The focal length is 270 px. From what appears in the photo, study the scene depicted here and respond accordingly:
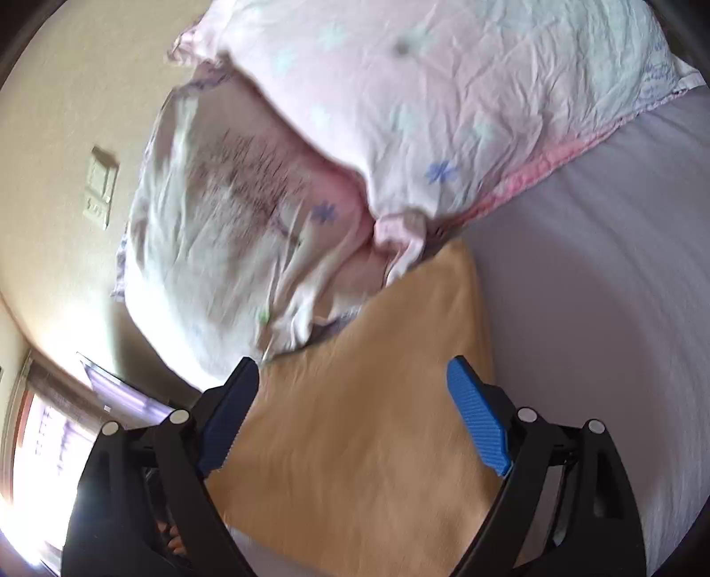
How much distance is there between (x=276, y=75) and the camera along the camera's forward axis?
16.2cm

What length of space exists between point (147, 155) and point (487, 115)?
334 mm

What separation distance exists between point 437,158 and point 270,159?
15.1 centimetres

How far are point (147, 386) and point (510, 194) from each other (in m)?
1.180

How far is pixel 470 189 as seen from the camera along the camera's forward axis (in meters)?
0.200

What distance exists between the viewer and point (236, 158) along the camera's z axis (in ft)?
0.719

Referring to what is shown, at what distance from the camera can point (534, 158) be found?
0.174 metres

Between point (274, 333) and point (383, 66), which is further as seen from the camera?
point (274, 333)

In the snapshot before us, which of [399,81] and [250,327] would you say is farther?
[250,327]

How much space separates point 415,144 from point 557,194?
12.6cm

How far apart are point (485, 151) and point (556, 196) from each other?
0.073 meters

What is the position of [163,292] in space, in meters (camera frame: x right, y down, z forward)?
(-0.252, -0.001, 0.301)

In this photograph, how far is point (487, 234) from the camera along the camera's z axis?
21.2cm

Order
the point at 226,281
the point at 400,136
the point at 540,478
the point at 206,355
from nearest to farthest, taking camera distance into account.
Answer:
the point at 540,478 → the point at 400,136 → the point at 226,281 → the point at 206,355

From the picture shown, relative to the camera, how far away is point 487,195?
212 mm

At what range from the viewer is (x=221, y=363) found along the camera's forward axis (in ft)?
1.192

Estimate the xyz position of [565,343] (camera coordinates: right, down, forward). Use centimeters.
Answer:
(12.3, 2.9, 12.1)

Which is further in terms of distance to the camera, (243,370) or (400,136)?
(400,136)

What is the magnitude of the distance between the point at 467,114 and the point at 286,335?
0.294 meters

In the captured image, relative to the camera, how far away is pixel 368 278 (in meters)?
0.275

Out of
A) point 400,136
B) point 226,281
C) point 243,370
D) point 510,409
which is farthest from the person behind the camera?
point 226,281

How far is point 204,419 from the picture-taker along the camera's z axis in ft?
0.226

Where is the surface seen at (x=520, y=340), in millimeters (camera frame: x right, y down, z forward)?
(105, 30, 146)
